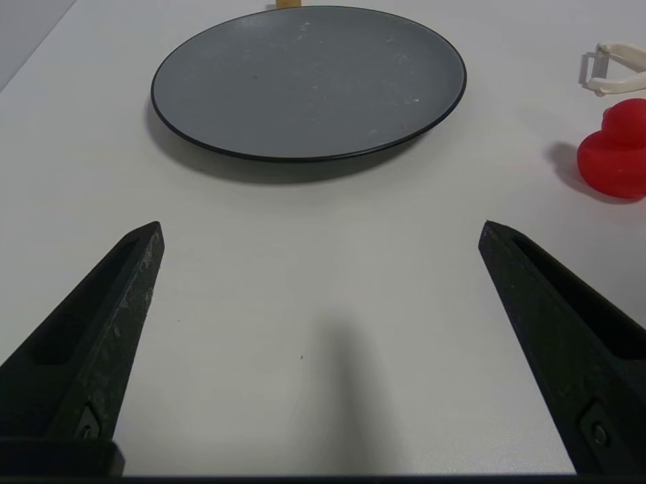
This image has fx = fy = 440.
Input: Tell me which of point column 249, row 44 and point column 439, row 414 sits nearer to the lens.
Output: point column 439, row 414
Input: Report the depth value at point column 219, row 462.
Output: approximately 0.164 m
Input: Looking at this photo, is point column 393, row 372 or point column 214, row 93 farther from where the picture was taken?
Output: point column 214, row 93
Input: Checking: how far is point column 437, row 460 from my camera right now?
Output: approximately 0.167 m
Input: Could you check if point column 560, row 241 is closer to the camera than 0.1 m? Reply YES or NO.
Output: NO
